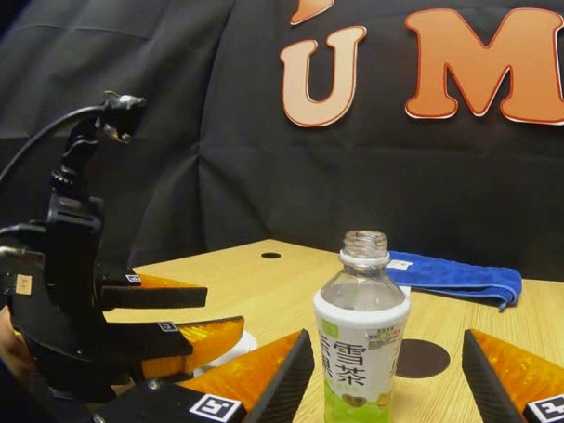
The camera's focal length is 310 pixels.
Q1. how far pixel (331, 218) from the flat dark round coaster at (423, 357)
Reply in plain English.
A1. A string stretched from pixel (331, 218) to the flat dark round coaster at (423, 357) would measure 53.4 cm.

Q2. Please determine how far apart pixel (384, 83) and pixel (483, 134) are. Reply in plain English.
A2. A straight line from pixel (384, 83) to pixel (483, 134) would be 28.6 cm long.

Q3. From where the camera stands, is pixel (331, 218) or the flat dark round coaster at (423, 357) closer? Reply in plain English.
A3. Between the flat dark round coaster at (423, 357) and pixel (331, 218), the nearer to the camera turns out to be the flat dark round coaster at (423, 357).

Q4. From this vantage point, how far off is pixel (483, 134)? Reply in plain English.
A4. Pixel (483, 134) has a depth from the camera of 48.8 cm.

